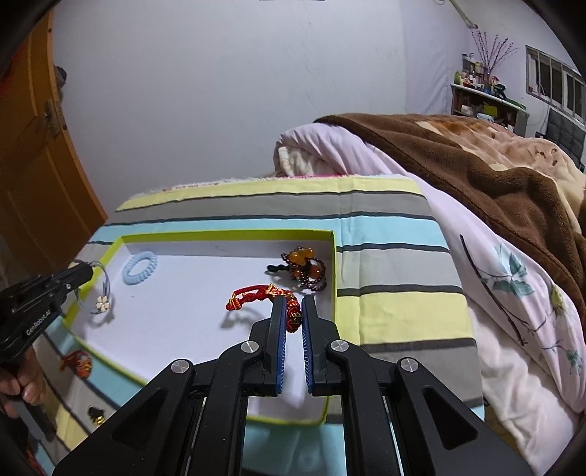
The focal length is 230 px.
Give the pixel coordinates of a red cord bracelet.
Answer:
[256,295]

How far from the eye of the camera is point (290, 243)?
208 mm

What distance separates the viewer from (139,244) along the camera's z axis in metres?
0.247

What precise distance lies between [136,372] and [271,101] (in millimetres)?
1289

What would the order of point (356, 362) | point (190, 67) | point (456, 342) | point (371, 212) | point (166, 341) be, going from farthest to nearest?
point (190, 67), point (371, 212), point (166, 341), point (456, 342), point (356, 362)

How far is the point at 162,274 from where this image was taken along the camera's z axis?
0.226 m

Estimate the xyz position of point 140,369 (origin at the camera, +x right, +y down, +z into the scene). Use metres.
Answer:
(-0.133, 0.109, 0.142)

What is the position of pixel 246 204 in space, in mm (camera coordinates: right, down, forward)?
(-62, -57, 304)

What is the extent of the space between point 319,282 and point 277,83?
1.223 meters

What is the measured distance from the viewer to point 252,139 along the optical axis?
1166 millimetres

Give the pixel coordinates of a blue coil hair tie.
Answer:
(140,270)

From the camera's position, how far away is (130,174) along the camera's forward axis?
1.007 meters

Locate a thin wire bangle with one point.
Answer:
(104,293)

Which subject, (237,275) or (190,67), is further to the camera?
(190,67)

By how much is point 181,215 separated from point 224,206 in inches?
2.89

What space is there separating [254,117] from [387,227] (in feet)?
3.740

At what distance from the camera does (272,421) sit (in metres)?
0.092

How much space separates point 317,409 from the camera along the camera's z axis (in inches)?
4.62

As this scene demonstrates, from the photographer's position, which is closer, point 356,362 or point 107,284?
point 356,362

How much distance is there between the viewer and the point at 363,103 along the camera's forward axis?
1.220 meters
